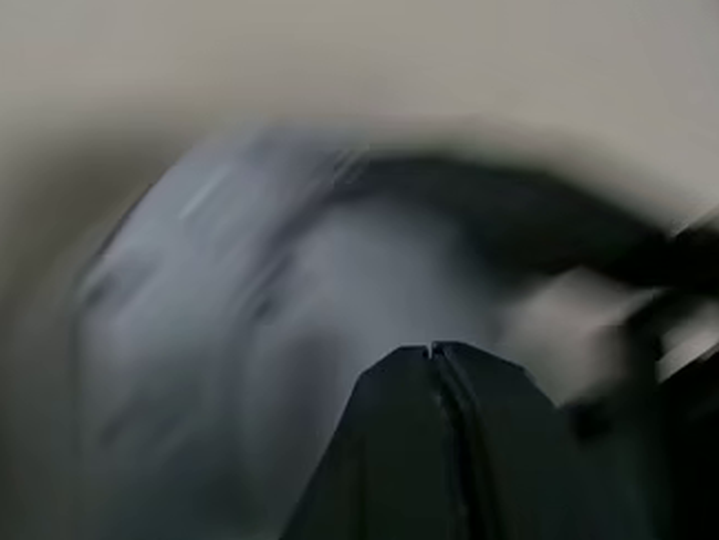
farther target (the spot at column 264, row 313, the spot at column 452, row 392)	The spot at column 264, row 313
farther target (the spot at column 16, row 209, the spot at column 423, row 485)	The spot at column 16, row 209
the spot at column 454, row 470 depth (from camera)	7 cm
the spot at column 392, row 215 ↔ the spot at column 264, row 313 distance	3 cm
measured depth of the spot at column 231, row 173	12 cm
